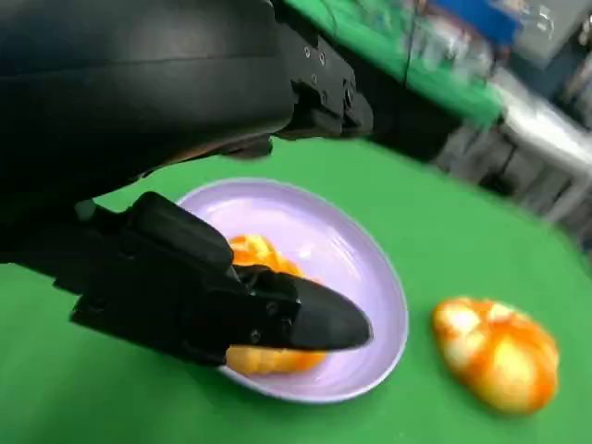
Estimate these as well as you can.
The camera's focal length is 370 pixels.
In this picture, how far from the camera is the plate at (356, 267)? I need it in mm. It's 349 mm away.
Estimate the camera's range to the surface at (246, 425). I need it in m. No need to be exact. It's about 0.20 m away.
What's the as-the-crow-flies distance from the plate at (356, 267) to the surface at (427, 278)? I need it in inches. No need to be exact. About 4 in.
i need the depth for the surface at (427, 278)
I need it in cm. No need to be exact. Roughly 39 cm.
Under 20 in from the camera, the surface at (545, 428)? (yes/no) yes
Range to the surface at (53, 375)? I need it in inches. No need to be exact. Depth: 7 in.
